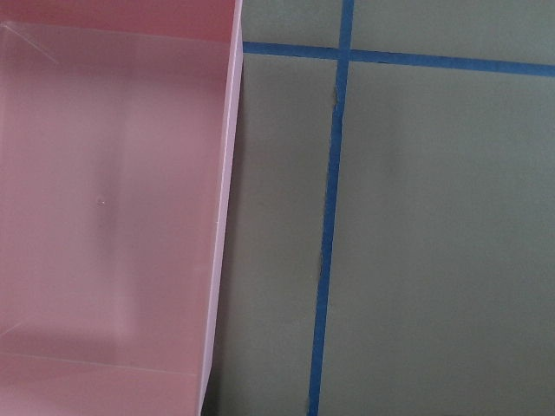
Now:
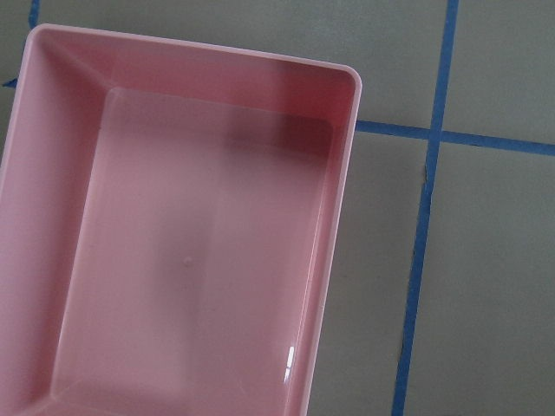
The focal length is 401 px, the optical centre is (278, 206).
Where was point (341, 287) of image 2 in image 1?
[258, 215]
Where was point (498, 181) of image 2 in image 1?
[407, 98]
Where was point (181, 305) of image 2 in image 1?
[98, 245]
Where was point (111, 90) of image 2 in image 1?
[1, 24]
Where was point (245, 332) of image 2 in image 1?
[166, 266]
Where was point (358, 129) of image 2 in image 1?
[264, 52]
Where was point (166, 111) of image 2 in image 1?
[62, 44]
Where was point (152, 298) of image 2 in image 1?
[67, 240]
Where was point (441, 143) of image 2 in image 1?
[350, 62]
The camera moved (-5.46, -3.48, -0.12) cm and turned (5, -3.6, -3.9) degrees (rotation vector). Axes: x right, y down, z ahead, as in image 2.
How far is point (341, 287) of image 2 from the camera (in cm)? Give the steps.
Same point in image 1: (258, 215)
Lens distortion: small
Corrected for the turn = (258, 215) rotated by (-5, 3.6, 3.9) degrees = (281, 250)
Shift in x = 281 - 341 = -60 px
Pixels from centre = 281 - 278 = 3 px
Depth = (focal length * move right - pixels from centre * move ahead) / shift = (401 * (-5.46) - 3 * (-0.12)) / (-60) = (-2189.46 - (-0.36)) / (-60) = -2189.1 / (-60) = 36.5 cm
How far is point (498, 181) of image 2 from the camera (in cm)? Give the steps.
Same point in image 1: (407, 98)
Lens distortion: small
Corrected for the turn = (407, 98) rotated by (-5, 3.6, 3.9) degrees = (439, 143)
Shift in x = 439 - 498 = -59 px
Pixels from centre = 439 - 278 = 161 px
Depth = (focal length * move right - pixels from centre * move ahead) / shift = (401 * (-5.46) - 161 * (-0.12)) / (-59) = (-2189.46 - (-19.32)) / (-59) = -2170.14 / (-59) = 36.8 cm
